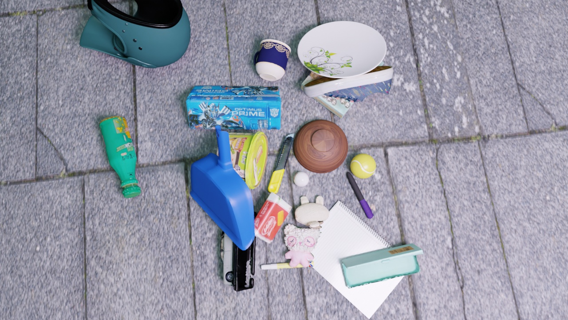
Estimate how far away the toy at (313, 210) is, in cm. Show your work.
Endpoints: (294, 211), (329, 211)
Actual size ≈ 8.8 cm
Apparent size = 329 − 294 = 35 px
Focal length ≈ 410 px
Distance from the camera = focal length × actual size / apparent size = 410 × 8.8 / 35 = 103.1 cm
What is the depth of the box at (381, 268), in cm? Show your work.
Endpoints: (342, 271), (422, 252)
Actual size ≈ 19.9 cm
Apparent size = √((422 − 342)² + (271 − 252)²) = 82 px
Distance from the camera = focal length × actual size / apparent size = 410 × 19.9 / 82 = 99.5 cm
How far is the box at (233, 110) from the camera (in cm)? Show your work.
Endpoints: (185, 106), (281, 108)
Actual size ≈ 25.9 cm
Apparent size = √((281 − 185)² + (108 − 106)²) = 96 px
Distance from the camera = focal length × actual size / apparent size = 410 × 25.9 / 96 = 110.6 cm
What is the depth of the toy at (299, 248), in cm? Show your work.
Endpoints: (291, 224), (291, 267)
Actual size ≈ 10.7 cm
Apparent size = 267 − 224 = 43 px
Distance from the camera = focal length × actual size / apparent size = 410 × 10.7 / 43 = 102.0 cm
